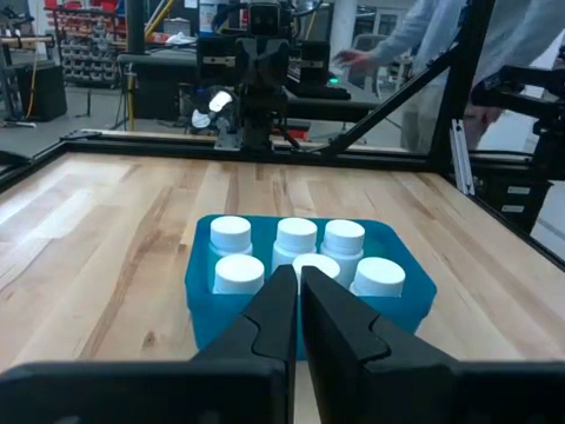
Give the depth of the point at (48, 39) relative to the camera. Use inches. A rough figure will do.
137 inches.

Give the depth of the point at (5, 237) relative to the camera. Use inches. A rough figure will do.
19 inches.

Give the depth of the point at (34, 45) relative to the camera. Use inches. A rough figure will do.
132 inches.

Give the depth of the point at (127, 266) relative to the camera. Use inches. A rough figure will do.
18 inches.

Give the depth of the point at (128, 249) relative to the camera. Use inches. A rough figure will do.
19 inches.

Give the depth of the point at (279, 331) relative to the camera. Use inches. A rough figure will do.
3 inches.

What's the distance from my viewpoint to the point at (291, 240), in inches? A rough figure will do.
13 inches.

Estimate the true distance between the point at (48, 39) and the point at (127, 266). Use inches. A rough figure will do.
158 inches.

